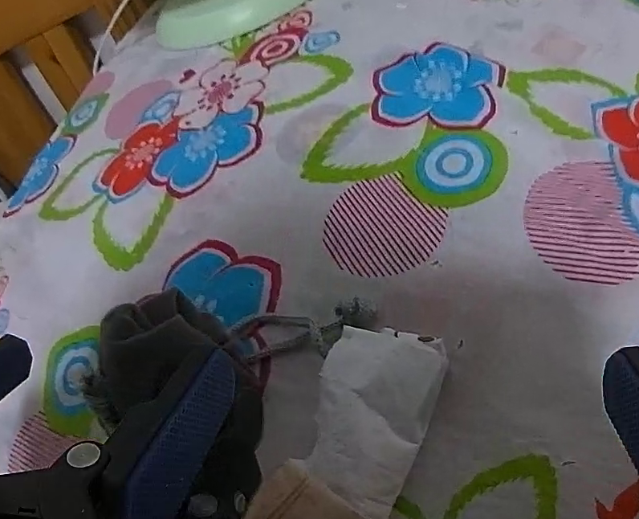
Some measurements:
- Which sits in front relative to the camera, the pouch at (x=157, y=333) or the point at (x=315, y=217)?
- the pouch at (x=157, y=333)
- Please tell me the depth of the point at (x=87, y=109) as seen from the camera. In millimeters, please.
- around 369 millimeters
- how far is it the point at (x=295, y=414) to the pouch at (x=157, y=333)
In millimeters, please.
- around 57 millimeters
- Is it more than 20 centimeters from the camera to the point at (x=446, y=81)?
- yes
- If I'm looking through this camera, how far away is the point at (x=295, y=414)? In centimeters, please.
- around 17.1 centimeters
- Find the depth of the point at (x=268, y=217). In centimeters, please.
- around 23.1 centimeters
